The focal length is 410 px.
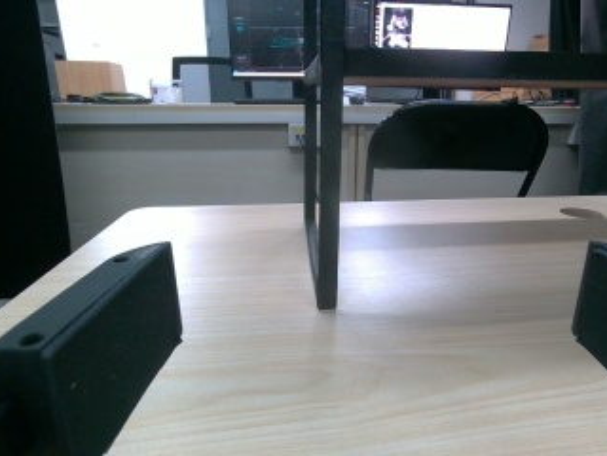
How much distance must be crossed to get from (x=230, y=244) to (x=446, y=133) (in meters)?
0.713

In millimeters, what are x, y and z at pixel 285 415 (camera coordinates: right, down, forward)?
(-7, 78, 173)

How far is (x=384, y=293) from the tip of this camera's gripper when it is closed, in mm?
175

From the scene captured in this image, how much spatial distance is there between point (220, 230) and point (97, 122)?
1.207 metres

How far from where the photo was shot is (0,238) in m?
1.231

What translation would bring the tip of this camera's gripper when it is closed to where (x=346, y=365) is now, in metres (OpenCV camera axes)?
(0.003, 0.061, 0.092)

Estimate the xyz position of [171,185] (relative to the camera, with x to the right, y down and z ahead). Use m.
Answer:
(-0.464, -0.151, 1.504)

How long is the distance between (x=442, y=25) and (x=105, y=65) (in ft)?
9.255

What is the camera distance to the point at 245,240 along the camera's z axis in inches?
15.85

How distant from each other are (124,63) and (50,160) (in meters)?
2.782

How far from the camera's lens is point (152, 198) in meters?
1.511

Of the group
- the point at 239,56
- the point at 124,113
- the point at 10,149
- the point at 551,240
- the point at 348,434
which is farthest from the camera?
the point at 239,56

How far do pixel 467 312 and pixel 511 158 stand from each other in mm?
856

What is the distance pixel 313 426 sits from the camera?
166 mm

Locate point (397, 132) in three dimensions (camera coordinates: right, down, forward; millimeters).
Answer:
(219, -222, 944)

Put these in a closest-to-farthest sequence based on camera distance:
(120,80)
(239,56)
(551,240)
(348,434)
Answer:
1. (348,434)
2. (551,240)
3. (239,56)
4. (120,80)

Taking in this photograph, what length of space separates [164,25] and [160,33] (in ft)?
0.225

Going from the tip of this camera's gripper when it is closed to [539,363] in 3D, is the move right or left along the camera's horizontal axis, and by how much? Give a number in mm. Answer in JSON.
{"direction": "right", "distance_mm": 100}

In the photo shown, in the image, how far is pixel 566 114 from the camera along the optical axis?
4.848ft

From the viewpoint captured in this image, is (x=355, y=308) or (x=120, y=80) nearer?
(x=355, y=308)

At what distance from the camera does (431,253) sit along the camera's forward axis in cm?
34.7

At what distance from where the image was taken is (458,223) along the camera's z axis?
425mm

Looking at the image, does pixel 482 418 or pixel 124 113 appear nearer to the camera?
pixel 482 418

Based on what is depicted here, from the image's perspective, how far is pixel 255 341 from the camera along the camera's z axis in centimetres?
23.1

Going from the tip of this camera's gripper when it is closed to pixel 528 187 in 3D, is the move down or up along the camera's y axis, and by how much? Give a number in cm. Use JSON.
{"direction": "up", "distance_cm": 11.8}

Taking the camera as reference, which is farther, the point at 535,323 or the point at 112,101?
the point at 112,101

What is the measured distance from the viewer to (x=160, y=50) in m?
3.526
